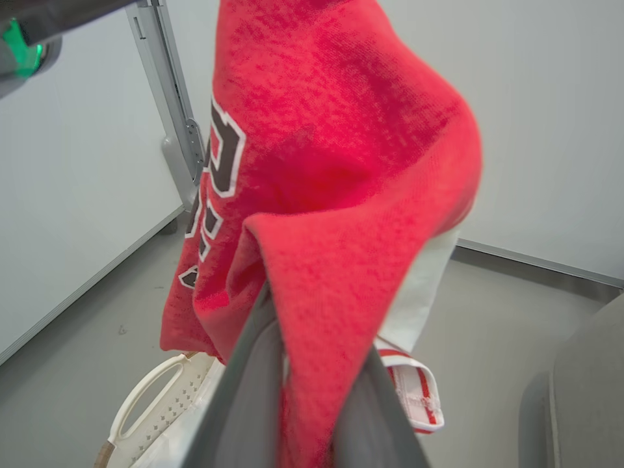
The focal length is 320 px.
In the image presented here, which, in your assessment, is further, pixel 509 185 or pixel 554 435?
pixel 509 185

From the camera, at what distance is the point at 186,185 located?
0.715 m

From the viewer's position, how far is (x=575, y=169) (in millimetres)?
497

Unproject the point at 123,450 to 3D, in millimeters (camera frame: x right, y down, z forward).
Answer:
(-212, 245, 341)

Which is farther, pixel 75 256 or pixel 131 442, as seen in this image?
pixel 75 256

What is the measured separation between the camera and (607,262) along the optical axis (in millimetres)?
561

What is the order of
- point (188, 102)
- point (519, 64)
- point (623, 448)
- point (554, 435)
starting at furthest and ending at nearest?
point (188, 102), point (519, 64), point (554, 435), point (623, 448)

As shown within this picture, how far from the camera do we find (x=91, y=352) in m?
0.560

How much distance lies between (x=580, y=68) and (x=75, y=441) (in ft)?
2.920

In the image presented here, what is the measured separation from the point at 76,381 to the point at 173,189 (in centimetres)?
41.5

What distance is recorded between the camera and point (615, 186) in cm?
48.9

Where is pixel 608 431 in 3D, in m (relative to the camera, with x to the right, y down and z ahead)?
(0.266, 0.177, 0.285)

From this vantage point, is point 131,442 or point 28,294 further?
point 28,294

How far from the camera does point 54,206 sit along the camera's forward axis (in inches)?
19.08

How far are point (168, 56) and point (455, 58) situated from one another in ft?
1.835

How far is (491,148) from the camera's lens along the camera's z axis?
0.529 meters

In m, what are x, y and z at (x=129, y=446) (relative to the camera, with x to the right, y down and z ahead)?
(-0.208, 0.244, 0.347)

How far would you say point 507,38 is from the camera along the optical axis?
436 millimetres

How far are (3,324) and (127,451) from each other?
0.315m

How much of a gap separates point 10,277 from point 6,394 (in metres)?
0.221

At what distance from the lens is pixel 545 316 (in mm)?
612

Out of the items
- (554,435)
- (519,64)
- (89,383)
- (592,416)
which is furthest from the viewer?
(89,383)

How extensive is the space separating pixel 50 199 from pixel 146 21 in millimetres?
377
